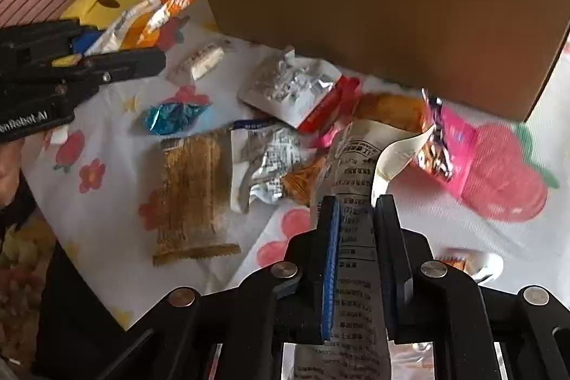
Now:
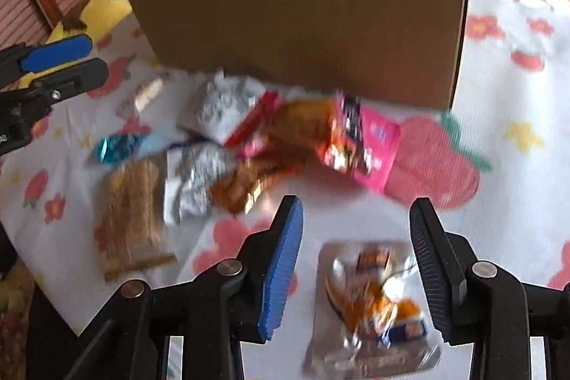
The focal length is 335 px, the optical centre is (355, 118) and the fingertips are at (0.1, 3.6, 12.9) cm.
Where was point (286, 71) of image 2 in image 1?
[362, 55]
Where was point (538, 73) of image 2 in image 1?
out of view
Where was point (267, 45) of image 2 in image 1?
[348, 29]
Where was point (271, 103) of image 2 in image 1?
[350, 91]
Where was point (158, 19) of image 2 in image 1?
out of view
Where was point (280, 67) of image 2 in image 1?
[355, 50]
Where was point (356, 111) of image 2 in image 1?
[438, 112]
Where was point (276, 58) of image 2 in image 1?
[351, 41]
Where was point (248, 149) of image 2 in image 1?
[327, 138]
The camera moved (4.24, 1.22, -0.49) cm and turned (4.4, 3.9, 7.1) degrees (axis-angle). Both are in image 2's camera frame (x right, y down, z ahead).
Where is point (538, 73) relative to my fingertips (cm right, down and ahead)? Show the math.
In image 1: out of view, so can't triangulate
Depth by eye ≈ 26.7 cm
Right of the camera ≈ 16.4 cm
Down from the camera ≈ -4.1 cm
Offset = (right, down, depth) - fingertips = (16.4, -4.1, 26.7) - (0.1, 3.6, 12.9) = (16.3, -7.7, 13.8) cm
Between the fingers? no
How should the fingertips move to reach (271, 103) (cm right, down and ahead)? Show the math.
In image 1: (350, 91)
Lens distortion: small
Without the rotation = (350, 91) rotated by (-4.4, -3.9, -7.1) degrees = (326, 119)
Disparity in x = 326 - 271 = 55 px
Pixels from centre = 326 - 355 = -29 px
Depth = (focal length × move right - pixels from centre × move ahead) / disparity = (335 × 4.24 - (-29) × (-0.49)) / 55 = (1420.4 - 14.21) / 55 = 1406.19 / 55 = 25.6 cm
Right of the camera ≈ -6.6 cm
Down from the camera ≈ -1.1 cm
Offset = (right, down, depth) - fingertips = (-6.6, -1.1, 25.6) - (0.1, 3.6, 12.9) = (-6.7, -4.7, 12.7) cm
Between the fingers? no
